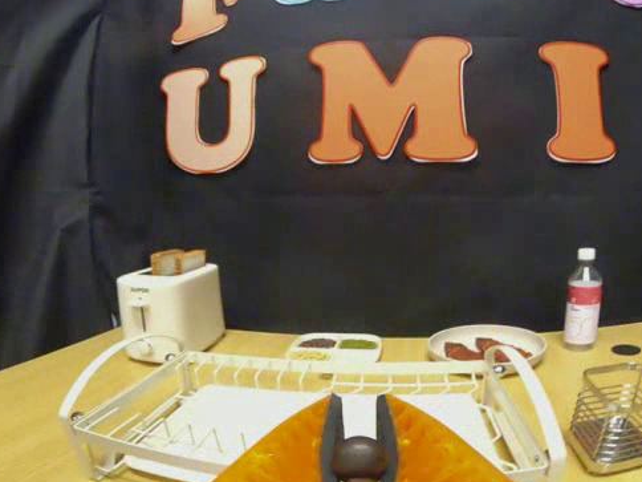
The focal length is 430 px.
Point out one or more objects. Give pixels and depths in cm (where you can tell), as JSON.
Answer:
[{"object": "white toaster", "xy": [171, 308], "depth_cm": 63.7}, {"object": "bottle", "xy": [582, 298], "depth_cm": 60.1}, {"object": "small divided dish", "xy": [333, 345], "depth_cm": 74.3}, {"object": "spoon", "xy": [360, 457]}, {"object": "wire basket", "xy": [622, 414]}, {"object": "white dish rack", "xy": [125, 402], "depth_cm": 38.7}]

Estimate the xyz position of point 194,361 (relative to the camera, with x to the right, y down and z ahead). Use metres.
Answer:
(-0.165, 0.180, 0.528)

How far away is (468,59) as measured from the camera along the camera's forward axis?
0.789 meters

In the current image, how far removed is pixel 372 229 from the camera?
0.868 m

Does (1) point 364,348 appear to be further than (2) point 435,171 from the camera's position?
No

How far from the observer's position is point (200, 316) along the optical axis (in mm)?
719

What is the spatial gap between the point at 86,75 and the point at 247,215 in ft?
2.218

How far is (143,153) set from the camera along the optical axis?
1024 mm

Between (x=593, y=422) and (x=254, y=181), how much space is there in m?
0.818

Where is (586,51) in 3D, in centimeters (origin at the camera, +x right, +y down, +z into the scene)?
(56.0, -45.9, 71.2)

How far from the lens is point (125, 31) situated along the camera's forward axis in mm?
1040

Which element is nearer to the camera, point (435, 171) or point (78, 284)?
point (435, 171)

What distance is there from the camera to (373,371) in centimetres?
49.4

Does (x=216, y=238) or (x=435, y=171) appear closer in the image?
(x=435, y=171)

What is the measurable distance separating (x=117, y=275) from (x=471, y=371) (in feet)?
3.028

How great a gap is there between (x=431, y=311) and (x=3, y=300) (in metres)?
0.946

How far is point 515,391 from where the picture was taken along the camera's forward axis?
52.2 cm

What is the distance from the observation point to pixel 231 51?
94.4 cm
